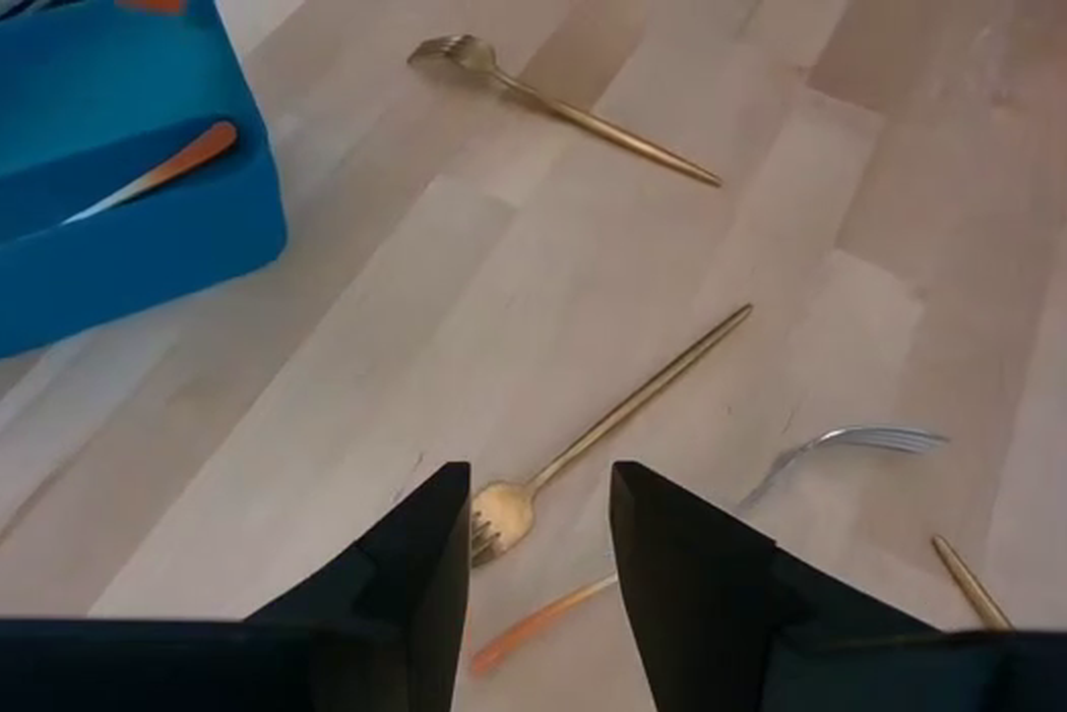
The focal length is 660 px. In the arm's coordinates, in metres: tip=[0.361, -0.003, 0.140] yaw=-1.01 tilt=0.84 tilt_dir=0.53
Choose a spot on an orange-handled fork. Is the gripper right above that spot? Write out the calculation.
Orange-handled fork: at (797, 454)
Where the gripper would land: (493, 617)
Error right in the picture: about 0.124 m
Error up in the picture: about 0.062 m
Picture right, in the arm's axes = (cos(yaw), sin(yaw)) = (cos(-1.01), sin(-1.01)) = (0.532, -0.847)
Picture up, in the arm's axes = (-sin(yaw), cos(yaw)) = (0.847, 0.532)
Move = error right * picture right + error up * picture up = 0.124 * (0.532, -0.847) + 0.062 * (0.847, 0.532) = (0.118, -0.072) m
New position = tip + move = (0.361, -0.003) + (0.118, -0.072) = (0.479, -0.075) m
Distance to move = sqrt(0.118^2 + (-0.072)^2) = 0.138 m
Lined up (within 0.02 m)? 0.138 >= 0.02, so no
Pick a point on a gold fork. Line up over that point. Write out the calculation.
Gold fork: at (604, 432)
Where the gripper would land: (493, 617)
Error right in the picture: about 0.046 m
Error up in the picture: about 0.071 m
Picture right, in the arm's axes = (cos(yaw), sin(yaw)) = (cos(-1.01), sin(-1.01)) = (0.532, -0.847)
Picture up, in the arm's axes = (-sin(yaw), cos(yaw)) = (0.847, 0.532)
Move = error right * picture right + error up * picture up = 0.046 * (0.532, -0.847) + 0.071 * (0.847, 0.532) = (0.085, -0.001) m
New position = tip + move = (0.361, -0.003) + (0.085, -0.001) = (0.446, -0.004) m
Distance to move = sqrt(0.085^2 + (-0.001)^2) = 0.085 m
Already lined up (within 0.02 m)? 0.085 >= 0.02, so no
